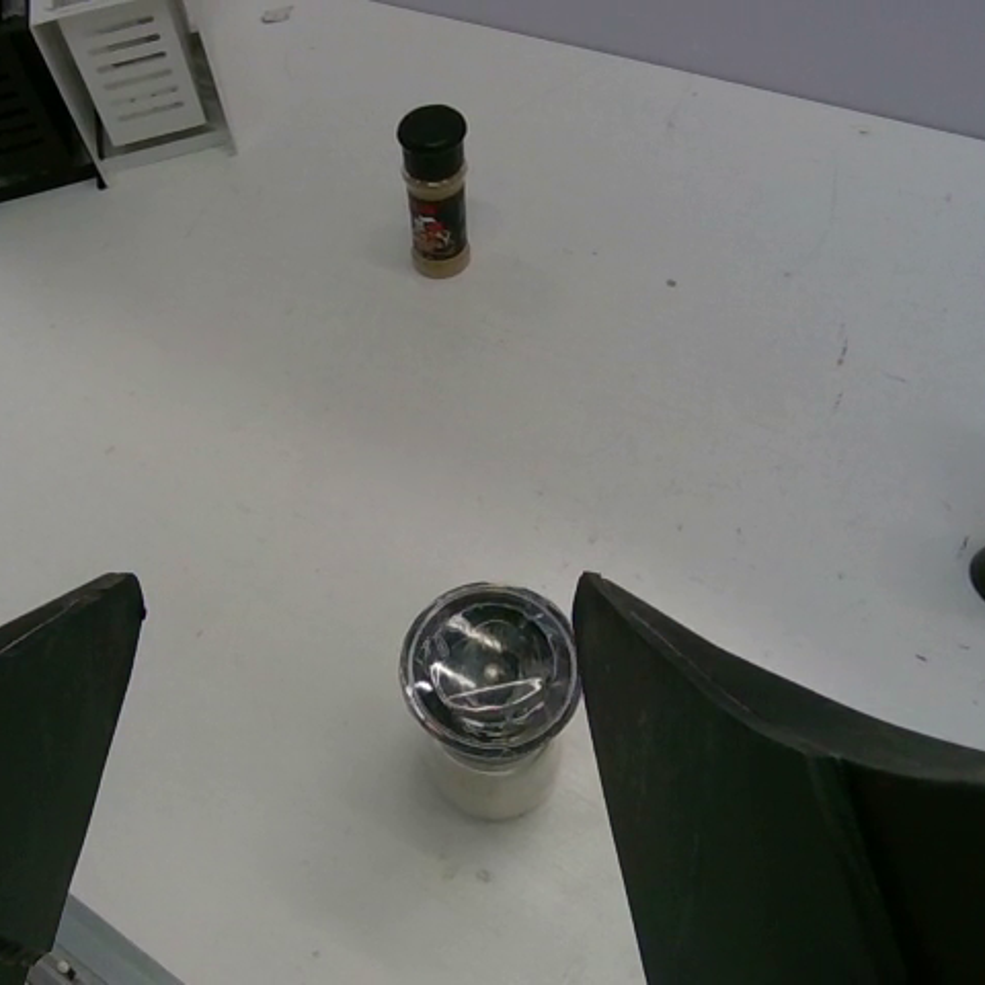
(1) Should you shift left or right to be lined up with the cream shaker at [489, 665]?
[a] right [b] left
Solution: [a]
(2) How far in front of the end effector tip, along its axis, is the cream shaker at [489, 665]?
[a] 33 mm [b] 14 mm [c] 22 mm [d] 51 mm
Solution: [d]
